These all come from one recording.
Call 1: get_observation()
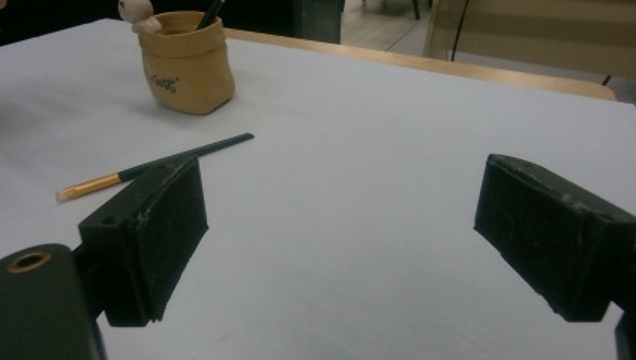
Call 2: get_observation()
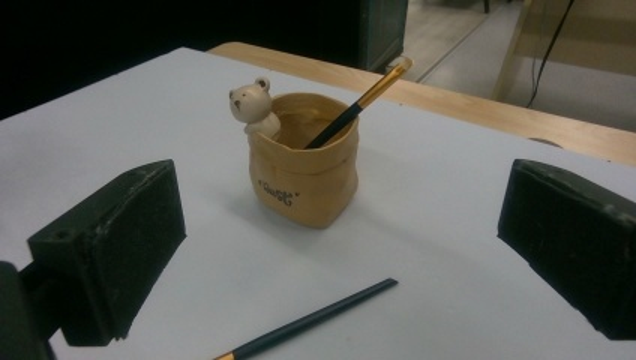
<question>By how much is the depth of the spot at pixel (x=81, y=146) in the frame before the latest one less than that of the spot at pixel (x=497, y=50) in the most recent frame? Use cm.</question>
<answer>195.5 centimetres</answer>
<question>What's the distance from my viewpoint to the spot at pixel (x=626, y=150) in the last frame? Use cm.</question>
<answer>32.8 centimetres</answer>
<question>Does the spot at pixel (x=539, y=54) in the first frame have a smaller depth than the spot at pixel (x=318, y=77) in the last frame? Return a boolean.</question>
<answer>false</answer>
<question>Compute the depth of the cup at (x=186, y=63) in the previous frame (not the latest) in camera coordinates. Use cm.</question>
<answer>28.7 centimetres</answer>
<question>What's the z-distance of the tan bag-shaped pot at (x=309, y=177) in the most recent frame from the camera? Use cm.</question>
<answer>21.4 centimetres</answer>
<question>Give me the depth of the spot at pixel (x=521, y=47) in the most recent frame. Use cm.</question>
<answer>128.8 centimetres</answer>
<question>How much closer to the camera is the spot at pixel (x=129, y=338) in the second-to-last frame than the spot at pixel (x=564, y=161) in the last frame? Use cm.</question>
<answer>13.8 centimetres</answer>
